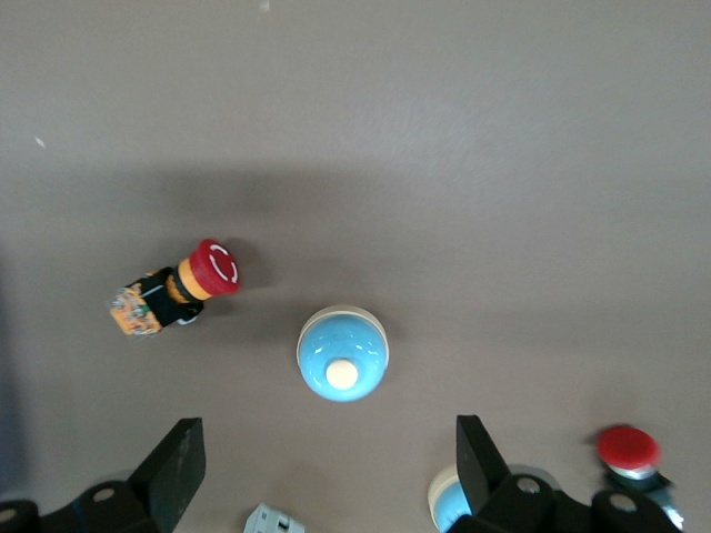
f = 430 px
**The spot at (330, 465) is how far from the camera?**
About 33.3 cm

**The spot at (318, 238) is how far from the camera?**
About 29.1 cm

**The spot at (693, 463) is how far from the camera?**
About 33.2 cm

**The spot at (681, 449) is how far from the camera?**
About 32.9 cm

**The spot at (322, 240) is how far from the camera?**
About 29.1 cm

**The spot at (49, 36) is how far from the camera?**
About 26.0 cm

